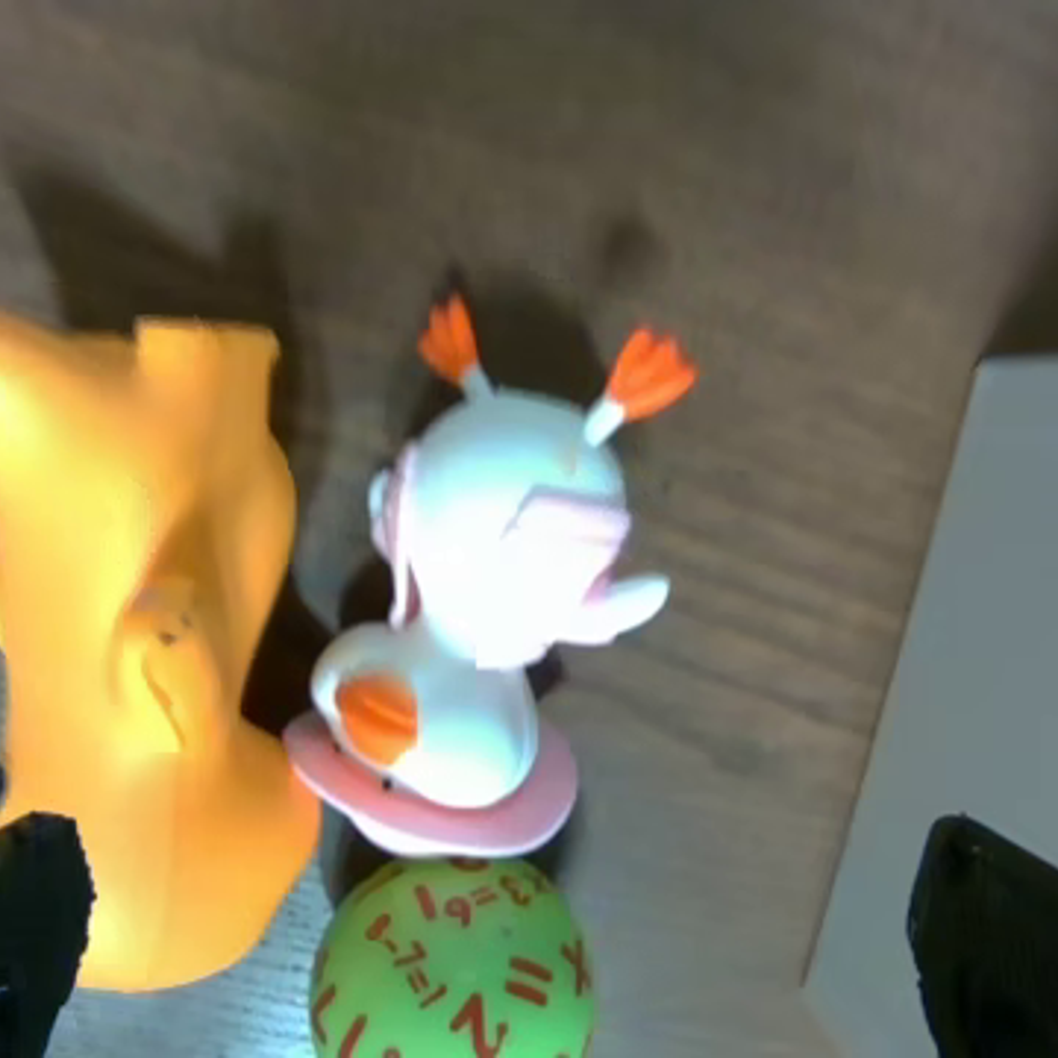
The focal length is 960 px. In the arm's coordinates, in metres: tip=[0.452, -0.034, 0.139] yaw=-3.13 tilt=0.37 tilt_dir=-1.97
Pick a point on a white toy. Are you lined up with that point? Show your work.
White toy: at (498, 501)
Where the gripper would land: (398, 623)
Error right in the picture ≈ 0.020 m
Error up in the picture ≈ 0.028 m
Picture right, in the arm's axes = (cos(yaw), sin(yaw)) = (cos(-3.13), sin(-3.13)) = (-1.000, -0.012)
Picture up, in the arm's axes = (-sin(yaw), cos(yaw)) = (0.012, -1.000)
Move = error right × picture right + error up × picture up = 0.020 × (-1.000, -0.012) + 0.028 × (0.012, -1.000) = (-0.020, -0.028) m
Target = tip + move = (0.452, -0.034) + (-0.020, -0.028) = (0.432, -0.062) m
Distance to move = √((-0.020)² + (-0.028)²) = 0.034 m
Lined up (within 0.02 m)? 0.034 ≥ 0.02, so no
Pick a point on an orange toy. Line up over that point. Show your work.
Orange toy: at (119, 571)
Where the gripper would land: (398, 623)
Error right in the picture ≈ -0.052 m
Error up in the picture ≈ 0.017 m
Picture right, in the arm's axes = (cos(yaw), sin(yaw)) = (cos(-3.13), sin(-3.13)) = (-1.000, -0.012)
Picture up, in the arm's axes = (-sin(yaw), cos(yaw)) = (0.012, -1.000)
Move = error right × picture right + error up × picture up = -0.052 × (-1.000, -0.012) + 0.017 × (0.012, -1.000) = (0.052, -0.016) m
Target = tip + move = (0.452, -0.034) + (0.052, -0.016) = (0.504, -0.050) m
Distance to move = √(0.052² + (-0.016)²) = 0.054 m
Lined up already (within 0.02 m)? 0.054 ≥ 0.02, so no
